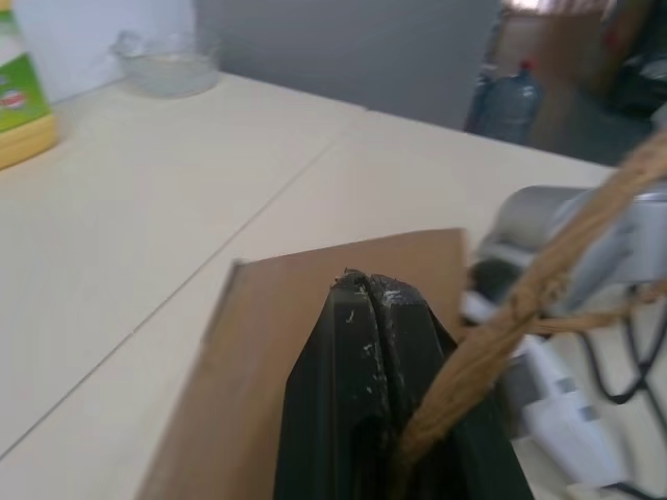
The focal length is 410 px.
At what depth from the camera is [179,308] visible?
0.321m

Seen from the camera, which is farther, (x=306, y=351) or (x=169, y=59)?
(x=169, y=59)

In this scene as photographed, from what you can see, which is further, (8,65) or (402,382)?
(8,65)

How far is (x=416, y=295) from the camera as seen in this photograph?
0.258ft

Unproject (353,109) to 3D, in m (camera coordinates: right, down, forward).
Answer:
(0.029, -0.226, 0.645)

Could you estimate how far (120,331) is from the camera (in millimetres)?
301

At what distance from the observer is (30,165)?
466 mm

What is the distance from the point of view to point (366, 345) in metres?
0.066

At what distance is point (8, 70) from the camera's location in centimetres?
41.8

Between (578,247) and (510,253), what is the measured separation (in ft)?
0.520

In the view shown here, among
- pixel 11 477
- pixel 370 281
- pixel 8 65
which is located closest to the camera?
pixel 370 281

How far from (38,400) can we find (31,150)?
0.341 metres

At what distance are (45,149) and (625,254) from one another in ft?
1.915

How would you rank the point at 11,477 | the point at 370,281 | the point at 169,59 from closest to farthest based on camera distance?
the point at 370,281
the point at 11,477
the point at 169,59

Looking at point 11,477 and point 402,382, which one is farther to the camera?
point 11,477

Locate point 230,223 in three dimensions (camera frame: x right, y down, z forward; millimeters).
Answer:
(-104, -29, 409)

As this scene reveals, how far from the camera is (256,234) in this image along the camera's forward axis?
397 mm

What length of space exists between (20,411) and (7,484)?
0.044 metres

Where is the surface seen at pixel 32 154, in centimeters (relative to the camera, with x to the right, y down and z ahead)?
(-35.4, -11.5, 47.1)

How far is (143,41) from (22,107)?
31.7cm

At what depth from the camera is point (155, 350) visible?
29.1 centimetres

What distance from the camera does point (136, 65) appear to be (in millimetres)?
590

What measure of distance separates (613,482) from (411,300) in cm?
23.5
